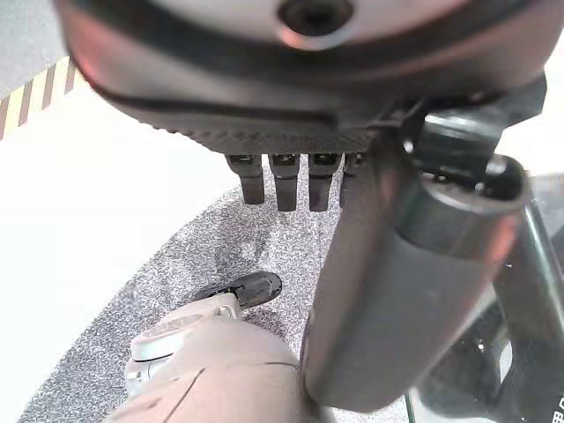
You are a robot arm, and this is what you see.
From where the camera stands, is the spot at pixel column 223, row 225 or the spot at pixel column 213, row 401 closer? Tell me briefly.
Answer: the spot at pixel column 213, row 401
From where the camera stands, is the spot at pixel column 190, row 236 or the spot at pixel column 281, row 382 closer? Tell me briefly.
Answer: the spot at pixel column 281, row 382
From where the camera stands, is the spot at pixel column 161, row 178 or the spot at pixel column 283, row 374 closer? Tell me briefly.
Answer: the spot at pixel column 283, row 374
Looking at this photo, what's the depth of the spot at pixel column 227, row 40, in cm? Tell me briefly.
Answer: 4.6 centimeters.
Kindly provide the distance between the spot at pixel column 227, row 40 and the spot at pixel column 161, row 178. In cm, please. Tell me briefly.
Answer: roughly 58.6 centimeters
